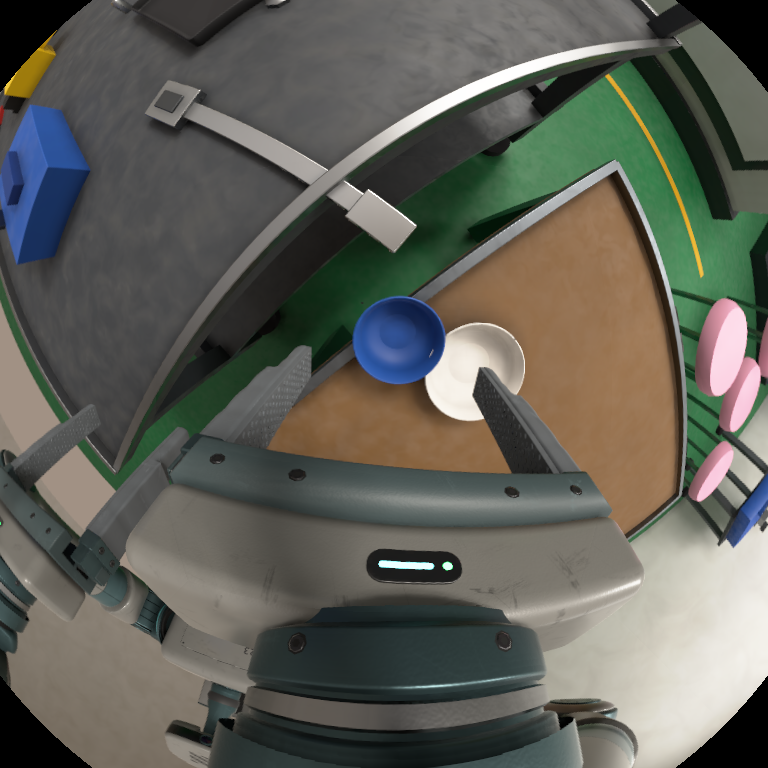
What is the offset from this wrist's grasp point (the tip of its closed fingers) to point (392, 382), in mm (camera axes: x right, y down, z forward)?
(3, 7, 147)

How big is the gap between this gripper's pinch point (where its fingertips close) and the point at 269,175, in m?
0.243

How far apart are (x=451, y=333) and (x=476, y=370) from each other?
94mm

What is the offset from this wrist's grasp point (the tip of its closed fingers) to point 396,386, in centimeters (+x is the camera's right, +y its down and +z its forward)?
(1.1, 1.3, 22.6)

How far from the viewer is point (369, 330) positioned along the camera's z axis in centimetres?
36.3

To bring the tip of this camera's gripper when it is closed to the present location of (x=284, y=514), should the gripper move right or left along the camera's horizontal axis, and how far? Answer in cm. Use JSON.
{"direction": "left", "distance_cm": 3.0}

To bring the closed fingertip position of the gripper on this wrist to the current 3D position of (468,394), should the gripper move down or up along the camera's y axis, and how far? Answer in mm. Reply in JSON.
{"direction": "down", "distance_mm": 25}

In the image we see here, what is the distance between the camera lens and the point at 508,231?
316mm

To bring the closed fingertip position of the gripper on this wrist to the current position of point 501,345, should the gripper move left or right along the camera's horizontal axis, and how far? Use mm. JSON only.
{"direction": "right", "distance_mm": 158}

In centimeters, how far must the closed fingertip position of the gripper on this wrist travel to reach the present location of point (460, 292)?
22.5

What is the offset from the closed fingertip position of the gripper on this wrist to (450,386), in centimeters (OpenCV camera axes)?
(9.0, 1.3, 21.1)

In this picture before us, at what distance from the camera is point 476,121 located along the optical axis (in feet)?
1.774

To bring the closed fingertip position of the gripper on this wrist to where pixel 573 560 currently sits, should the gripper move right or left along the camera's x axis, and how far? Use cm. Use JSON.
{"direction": "right", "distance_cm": 3.6}

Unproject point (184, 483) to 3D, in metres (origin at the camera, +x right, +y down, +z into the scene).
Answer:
(-0.053, 0.026, 0.061)

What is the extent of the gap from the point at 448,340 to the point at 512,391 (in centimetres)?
11.7

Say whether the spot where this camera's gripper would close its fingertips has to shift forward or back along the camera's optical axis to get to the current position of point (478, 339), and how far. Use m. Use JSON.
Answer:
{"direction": "forward", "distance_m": 0.182}

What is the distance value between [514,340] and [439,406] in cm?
13.5

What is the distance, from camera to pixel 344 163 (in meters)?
0.212

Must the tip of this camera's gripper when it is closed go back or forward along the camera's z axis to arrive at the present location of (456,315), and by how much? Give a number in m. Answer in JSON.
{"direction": "forward", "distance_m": 0.180}

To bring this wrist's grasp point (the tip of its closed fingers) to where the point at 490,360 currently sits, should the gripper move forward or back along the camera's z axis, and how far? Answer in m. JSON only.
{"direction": "forward", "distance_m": 0.197}
